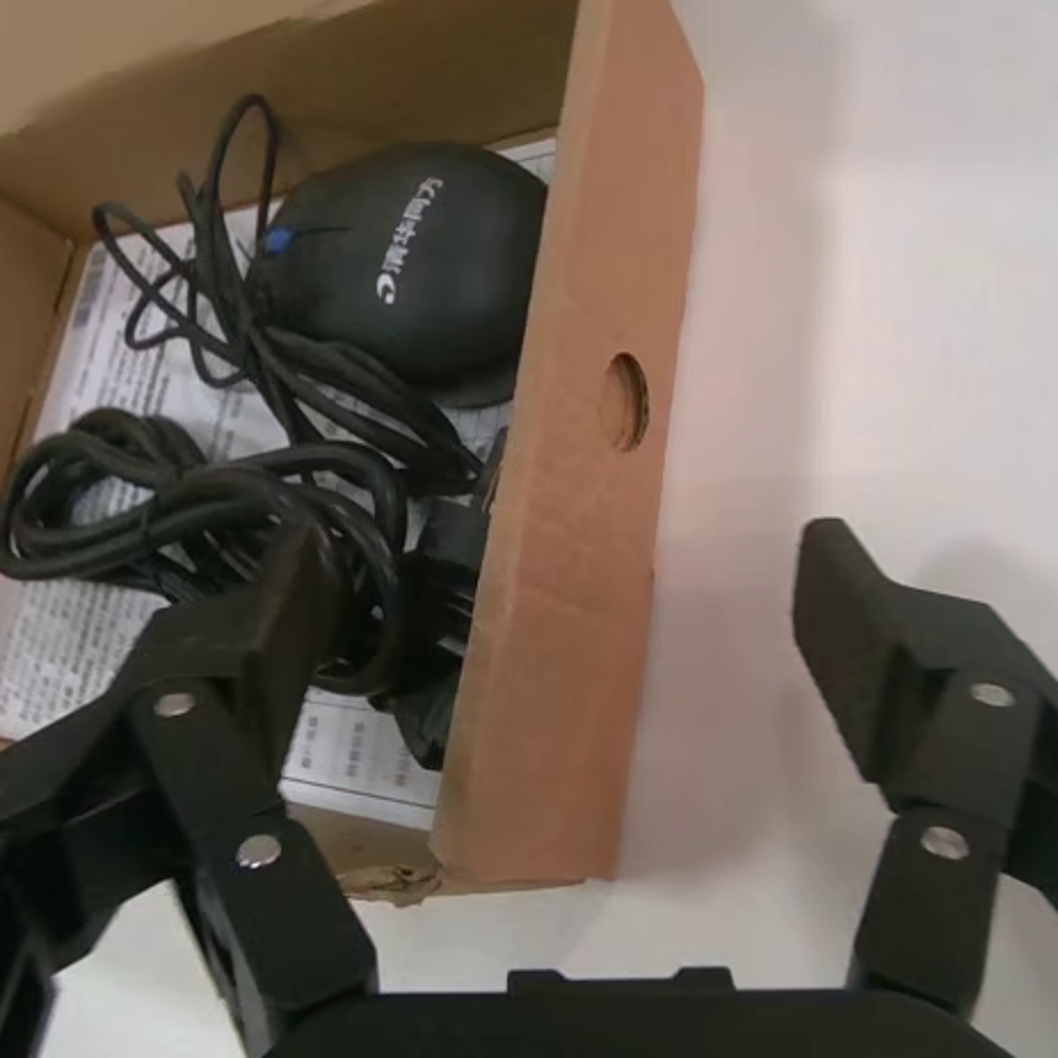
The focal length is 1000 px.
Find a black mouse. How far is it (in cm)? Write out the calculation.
Pixel: (403, 236)
Opposite edges: (376, 358), (422, 143)
Apparent size = √((422 − 376)² + (358 − 143)²) = 220 px
True size ≈ 4.8 cm
Depth = focal length × true size / apparent size = 1000 × 4.8 / 220 = 21.8 cm
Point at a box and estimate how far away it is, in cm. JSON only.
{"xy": [74, 65], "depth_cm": 26.5}
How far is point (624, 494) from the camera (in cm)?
18.0
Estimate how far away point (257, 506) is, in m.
0.200
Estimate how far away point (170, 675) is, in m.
0.115
